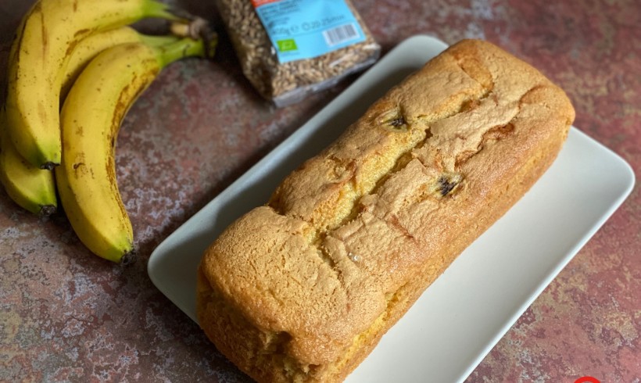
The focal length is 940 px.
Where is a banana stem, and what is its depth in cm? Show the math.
Position in the image: (184, 50)
Edges: (158, 55), (215, 43)
Apparent span = √((215 − 158)² + (55 − 43)²) = 58 px
True span ≈ 4.6 cm
Distance from the camera = focal length × true span / apparent span = 940 × 4.6 / 58 = 74.6 cm
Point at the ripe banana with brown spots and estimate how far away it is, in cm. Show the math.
Position in the image: (100, 138)
Edges: (81, 240), (131, 43)
Apparent span = √((131 − 81)² + (240 − 43)²) = 203 px
True span ≈ 14.0 cm
Distance from the camera = focal length × true span / apparent span = 940 × 14.0 / 203 = 64.8 cm
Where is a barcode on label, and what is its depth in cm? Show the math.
Position in the image: (340, 34)
Edges: (325, 38), (357, 30)
Apparent span = √((357 − 325)² + (38 − 30)²) = 33 px
True span ≈ 2.6 cm
Distance from the camera = focal length × true span / apparent span = 940 × 2.6 / 33 = 74.1 cm
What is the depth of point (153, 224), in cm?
67.6
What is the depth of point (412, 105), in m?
0.65
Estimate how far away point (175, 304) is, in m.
0.63
